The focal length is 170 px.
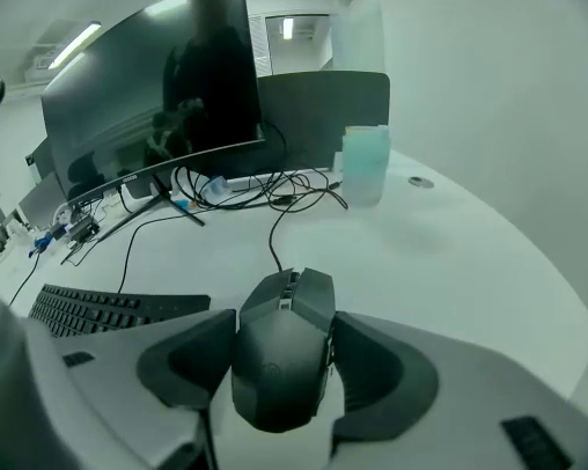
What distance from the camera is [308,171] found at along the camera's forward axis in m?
0.451

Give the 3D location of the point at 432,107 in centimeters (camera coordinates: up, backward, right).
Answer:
(91.3, -89.3, 101.2)

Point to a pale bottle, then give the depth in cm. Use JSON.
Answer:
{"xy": [365, 166], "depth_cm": 25.5}

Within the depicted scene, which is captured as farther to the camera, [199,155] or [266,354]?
[199,155]

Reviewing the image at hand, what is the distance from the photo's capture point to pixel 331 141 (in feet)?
1.308

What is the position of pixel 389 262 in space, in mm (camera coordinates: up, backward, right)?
(-36, -214, 126)

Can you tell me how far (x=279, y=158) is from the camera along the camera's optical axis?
1.382 feet

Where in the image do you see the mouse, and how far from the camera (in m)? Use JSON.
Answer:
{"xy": [283, 358], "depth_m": 0.071}

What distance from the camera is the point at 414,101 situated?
1025 millimetres

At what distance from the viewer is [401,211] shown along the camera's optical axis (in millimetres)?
293

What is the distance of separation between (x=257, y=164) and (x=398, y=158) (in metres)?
0.470

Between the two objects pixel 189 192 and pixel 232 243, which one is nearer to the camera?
pixel 232 243

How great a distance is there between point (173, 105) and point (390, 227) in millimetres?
434

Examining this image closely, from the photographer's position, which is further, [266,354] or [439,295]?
[439,295]

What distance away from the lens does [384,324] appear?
6.6cm

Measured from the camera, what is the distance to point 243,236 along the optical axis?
10.89 inches

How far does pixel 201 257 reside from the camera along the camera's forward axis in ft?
0.810

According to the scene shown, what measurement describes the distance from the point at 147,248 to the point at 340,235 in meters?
0.349

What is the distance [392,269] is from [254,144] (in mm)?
299
